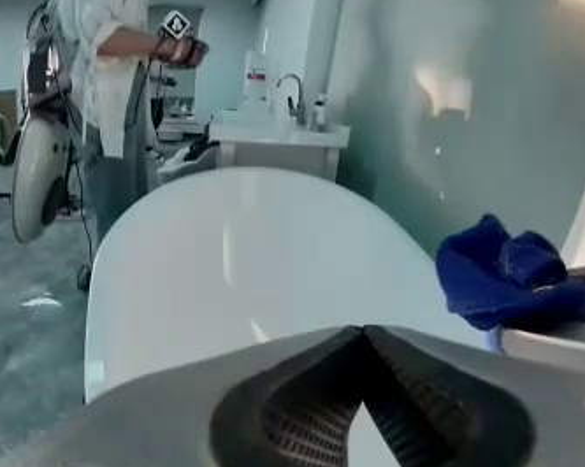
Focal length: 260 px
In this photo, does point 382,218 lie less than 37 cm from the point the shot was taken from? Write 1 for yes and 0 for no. 0
